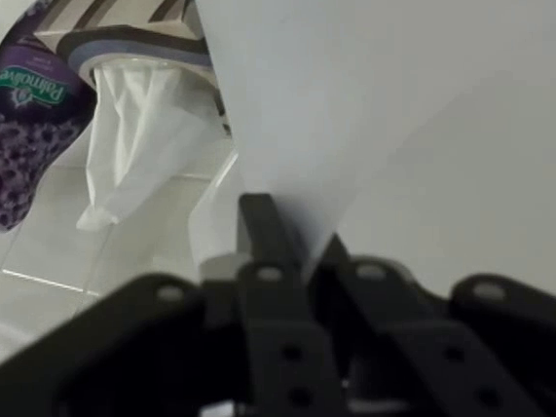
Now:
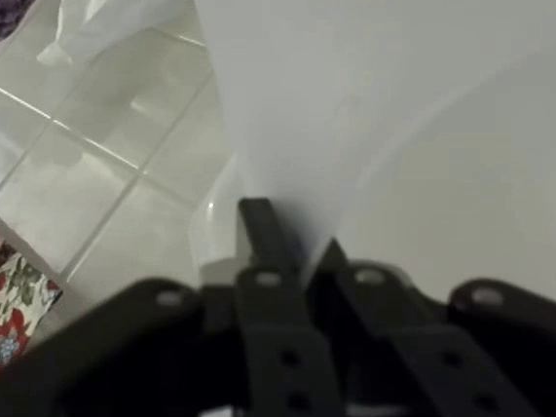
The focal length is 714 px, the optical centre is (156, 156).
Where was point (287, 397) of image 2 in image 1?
on the gripper
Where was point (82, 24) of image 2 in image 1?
[117, 181]
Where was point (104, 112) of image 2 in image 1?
hidden
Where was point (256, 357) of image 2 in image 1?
on the gripper
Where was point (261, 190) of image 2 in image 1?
moved
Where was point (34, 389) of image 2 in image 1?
on the gripper
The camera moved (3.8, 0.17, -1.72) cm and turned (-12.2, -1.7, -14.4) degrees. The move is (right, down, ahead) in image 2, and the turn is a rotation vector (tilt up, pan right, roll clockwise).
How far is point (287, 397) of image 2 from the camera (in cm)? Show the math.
Same point in image 1: it moves with the camera, so can't triangulate
Depth by eye ≈ 8.9 cm
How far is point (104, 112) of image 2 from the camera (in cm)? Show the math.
Same point in image 1: hidden, so can't triangulate
Depth by eye ≈ 59.7 cm
